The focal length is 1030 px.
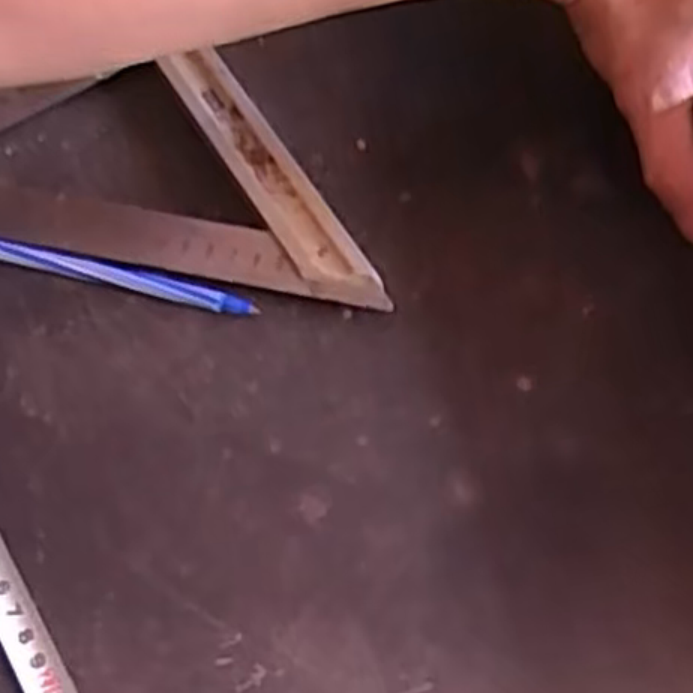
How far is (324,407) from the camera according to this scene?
38.5cm

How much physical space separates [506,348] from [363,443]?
6.7cm

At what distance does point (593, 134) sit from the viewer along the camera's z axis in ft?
1.428

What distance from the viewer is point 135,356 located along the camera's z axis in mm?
400

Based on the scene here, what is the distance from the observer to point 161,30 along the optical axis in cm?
35.5

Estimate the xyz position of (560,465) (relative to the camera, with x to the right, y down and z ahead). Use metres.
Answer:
(0.077, 0.043, 0.373)

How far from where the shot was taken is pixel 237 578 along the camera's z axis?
356 mm

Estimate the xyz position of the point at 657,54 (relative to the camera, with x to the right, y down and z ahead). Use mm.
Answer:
(113, -106, 382)

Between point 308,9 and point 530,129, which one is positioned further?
point 530,129

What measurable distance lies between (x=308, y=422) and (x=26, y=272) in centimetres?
13.4

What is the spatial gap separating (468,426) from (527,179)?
0.115 m

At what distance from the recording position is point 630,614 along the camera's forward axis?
1.141 ft

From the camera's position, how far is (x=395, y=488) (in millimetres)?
368

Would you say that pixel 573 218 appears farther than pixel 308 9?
Yes

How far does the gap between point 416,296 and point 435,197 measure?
0.050m

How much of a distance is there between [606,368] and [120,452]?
0.603ft

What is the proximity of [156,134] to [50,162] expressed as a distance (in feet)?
0.155

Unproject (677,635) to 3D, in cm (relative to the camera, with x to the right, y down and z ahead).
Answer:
(11.0, 9.6, 34.5)

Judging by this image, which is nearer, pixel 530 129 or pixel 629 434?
pixel 629 434

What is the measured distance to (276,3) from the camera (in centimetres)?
37.5

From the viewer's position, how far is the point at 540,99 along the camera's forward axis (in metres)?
0.442
